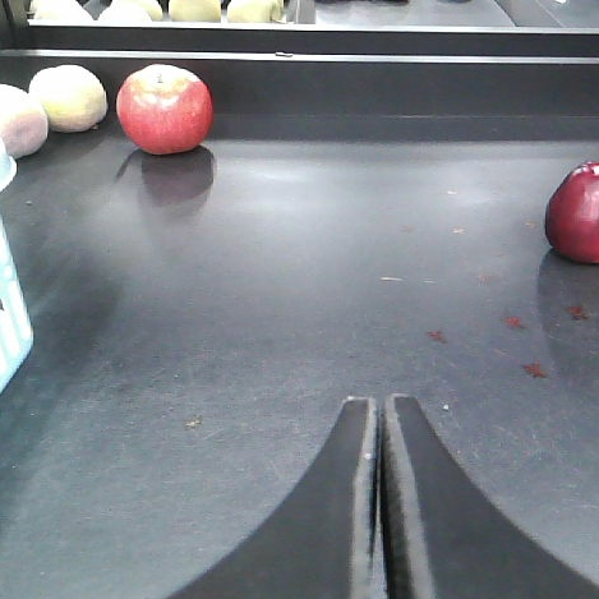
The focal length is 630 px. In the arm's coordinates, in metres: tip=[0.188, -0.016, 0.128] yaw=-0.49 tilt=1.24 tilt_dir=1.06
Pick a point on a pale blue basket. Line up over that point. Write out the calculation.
Pale blue basket: at (0, 335)
Where the gripper would land: below the picture
Offset right in the picture ≈ -0.222 m
Offset up in the picture ≈ 0.217 m
Picture right, in the arm's axes = (cos(yaw), sin(yaw)) = (cos(-0.49), sin(-0.49)) = (0.882, -0.471)
Picture up, in the arm's axes = (-sin(yaw), cos(yaw)) = (0.471, 0.882)
Move = offset right × picture right + offset up × picture up = -0.222 × (0.882, -0.471) + 0.217 × (0.471, 0.882) = (-0.094, 0.296) m
New position = tip + move = (0.188, -0.016) + (-0.094, 0.296) = (0.094, 0.280) m
Length of the move = √((-0.094)² + 0.296²) = 0.311 m
Already lined up (within 0.02 m)? 0.311 ≥ 0.02, so no
